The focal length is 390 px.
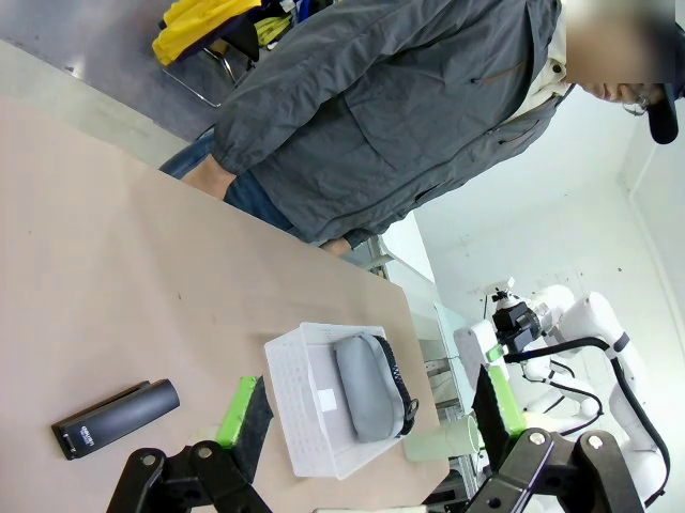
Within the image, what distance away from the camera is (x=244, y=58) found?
2482 mm

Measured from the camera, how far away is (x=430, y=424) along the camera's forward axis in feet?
3.215

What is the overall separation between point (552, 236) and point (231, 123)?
358.6 cm

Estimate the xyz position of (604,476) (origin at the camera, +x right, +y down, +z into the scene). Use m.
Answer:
(0.062, 0.051, 0.067)

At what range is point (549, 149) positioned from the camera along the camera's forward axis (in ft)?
9.343

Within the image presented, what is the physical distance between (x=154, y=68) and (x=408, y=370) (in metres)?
1.892

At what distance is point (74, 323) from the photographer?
11.60 inches

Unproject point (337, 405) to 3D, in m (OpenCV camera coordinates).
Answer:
(-0.008, 0.246, 0.635)

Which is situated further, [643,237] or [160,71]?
[643,237]

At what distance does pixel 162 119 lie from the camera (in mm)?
1668

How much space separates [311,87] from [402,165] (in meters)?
0.218

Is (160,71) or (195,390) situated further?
(160,71)

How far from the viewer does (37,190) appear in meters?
0.294

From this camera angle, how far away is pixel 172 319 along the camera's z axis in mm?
406

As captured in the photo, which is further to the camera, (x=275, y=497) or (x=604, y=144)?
(x=604, y=144)

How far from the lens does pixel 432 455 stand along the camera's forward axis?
0.755 m

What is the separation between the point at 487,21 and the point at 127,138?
1510 millimetres

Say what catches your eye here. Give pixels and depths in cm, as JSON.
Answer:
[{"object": "stapler", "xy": [112, 418], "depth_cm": 25.8}]
